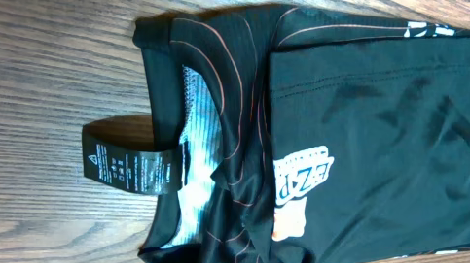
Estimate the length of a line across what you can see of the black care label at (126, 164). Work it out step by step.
True size ≈ 5.0 cm
Edges: (83, 158), (184, 172)
Size in the image = √((184 - 83)² + (172 - 158)²) = 102 px
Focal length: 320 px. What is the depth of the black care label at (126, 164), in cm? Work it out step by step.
Depth = focal length · true size / size in the image = 320 · 5.0 / 102 = 15.7 cm
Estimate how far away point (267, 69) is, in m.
0.147
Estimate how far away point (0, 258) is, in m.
0.187
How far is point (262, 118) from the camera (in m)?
0.159
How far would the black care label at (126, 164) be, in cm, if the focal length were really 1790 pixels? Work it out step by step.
Depth = focal length · true size / size in the image = 1790 · 5.0 / 102 = 87.7 cm
